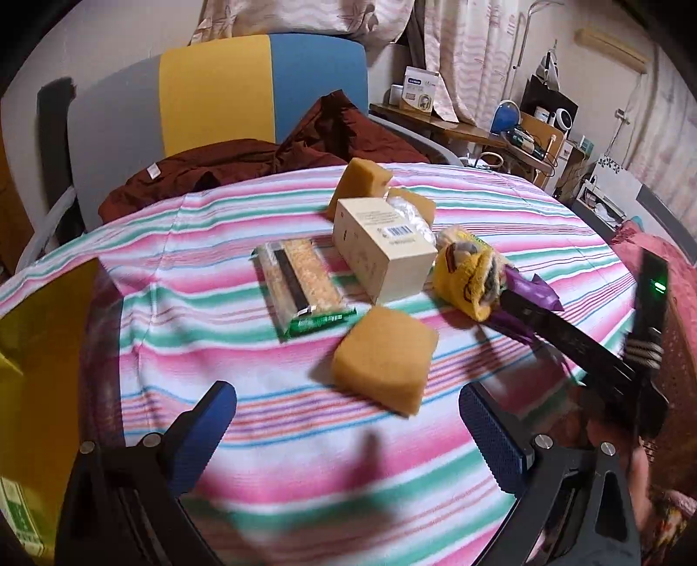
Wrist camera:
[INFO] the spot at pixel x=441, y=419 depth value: 16.4 centimeters
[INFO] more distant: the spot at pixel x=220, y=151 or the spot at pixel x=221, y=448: the spot at pixel x=220, y=151
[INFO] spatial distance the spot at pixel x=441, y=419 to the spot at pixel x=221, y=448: 14.7 centimeters
